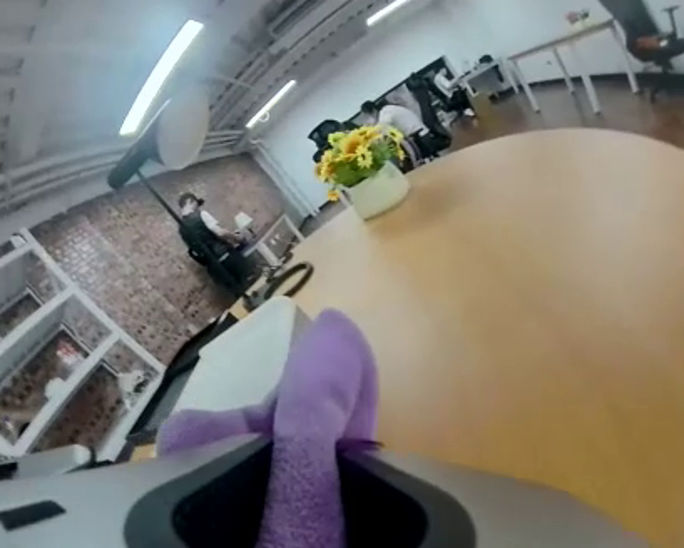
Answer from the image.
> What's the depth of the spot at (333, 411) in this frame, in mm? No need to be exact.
In this image, the depth of the spot at (333, 411) is roughly 91 mm.
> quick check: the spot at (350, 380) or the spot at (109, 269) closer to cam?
Measured from the camera, the closer of the spot at (350, 380) and the spot at (109, 269) is the spot at (350, 380).
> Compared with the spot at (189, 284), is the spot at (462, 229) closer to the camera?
Yes
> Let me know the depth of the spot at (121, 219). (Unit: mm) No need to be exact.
The spot at (121, 219) has a depth from the camera of 2360 mm.
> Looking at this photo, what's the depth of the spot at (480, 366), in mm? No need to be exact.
Measured from the camera, the spot at (480, 366) is 157 mm away.
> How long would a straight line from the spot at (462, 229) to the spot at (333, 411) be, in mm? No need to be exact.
The actual distance between the spot at (462, 229) and the spot at (333, 411) is close to 285 mm.
